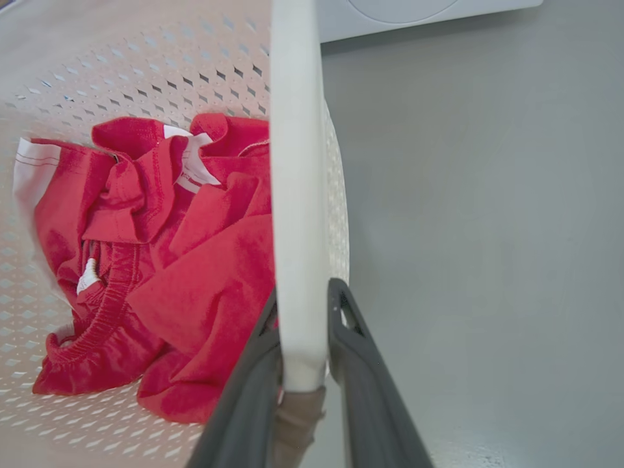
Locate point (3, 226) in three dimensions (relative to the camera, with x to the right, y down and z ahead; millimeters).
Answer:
(-217, -6, 216)

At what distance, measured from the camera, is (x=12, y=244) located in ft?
0.719

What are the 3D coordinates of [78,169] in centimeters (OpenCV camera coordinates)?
(-16.0, -4.4, 21.8)

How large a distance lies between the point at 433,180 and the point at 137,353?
23.3 centimetres

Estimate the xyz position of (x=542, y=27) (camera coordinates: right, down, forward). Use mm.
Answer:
(167, -149, 240)

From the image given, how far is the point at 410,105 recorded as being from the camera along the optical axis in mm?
259

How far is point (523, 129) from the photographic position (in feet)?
0.736

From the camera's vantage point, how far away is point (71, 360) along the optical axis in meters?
0.189

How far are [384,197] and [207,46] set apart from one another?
148 millimetres

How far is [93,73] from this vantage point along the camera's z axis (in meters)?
0.193

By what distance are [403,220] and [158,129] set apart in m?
0.183

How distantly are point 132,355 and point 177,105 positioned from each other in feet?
0.538

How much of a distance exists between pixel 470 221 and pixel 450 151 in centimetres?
5.5

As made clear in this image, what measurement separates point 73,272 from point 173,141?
4.35 inches

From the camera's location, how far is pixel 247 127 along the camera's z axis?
0.692ft

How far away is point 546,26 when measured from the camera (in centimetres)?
23.9

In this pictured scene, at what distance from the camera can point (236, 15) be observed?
0.527 feet

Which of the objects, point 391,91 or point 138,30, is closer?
point 138,30

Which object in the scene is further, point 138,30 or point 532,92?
point 532,92

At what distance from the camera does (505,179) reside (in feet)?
0.719
